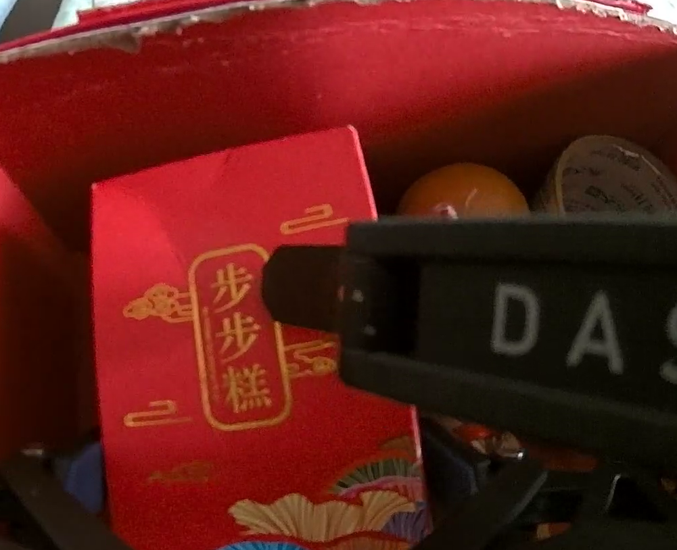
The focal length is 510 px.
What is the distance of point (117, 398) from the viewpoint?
11.2 centimetres

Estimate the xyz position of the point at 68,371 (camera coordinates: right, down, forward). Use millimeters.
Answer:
(-110, 39, 182)

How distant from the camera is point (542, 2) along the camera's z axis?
12.5 centimetres

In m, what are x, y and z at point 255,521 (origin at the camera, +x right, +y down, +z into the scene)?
(-0.018, 0.057, 0.106)

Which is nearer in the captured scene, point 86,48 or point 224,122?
point 86,48

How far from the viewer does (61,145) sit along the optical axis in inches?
5.62

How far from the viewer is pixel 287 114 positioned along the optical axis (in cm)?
15.7

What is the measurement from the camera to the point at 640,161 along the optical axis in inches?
7.84

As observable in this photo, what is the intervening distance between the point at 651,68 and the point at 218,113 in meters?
0.163

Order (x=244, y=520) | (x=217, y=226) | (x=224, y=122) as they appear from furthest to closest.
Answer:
(x=224, y=122) > (x=217, y=226) > (x=244, y=520)

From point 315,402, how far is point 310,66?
94 mm

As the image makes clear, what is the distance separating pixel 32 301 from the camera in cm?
16.1

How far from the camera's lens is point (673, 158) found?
0.640 ft

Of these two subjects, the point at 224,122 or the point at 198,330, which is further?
the point at 224,122

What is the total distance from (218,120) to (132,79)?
0.109 feet

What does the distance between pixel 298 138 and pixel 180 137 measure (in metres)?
0.047

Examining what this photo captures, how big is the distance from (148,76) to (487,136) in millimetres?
126

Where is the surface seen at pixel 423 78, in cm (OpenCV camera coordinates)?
(2.8, -6.3, 15.2)

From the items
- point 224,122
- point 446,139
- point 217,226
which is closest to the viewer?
point 217,226

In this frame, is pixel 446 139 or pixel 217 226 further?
pixel 446 139

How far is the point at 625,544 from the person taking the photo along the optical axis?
0.193 ft

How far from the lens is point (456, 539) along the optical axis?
67 mm

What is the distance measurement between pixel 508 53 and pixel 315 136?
0.236ft
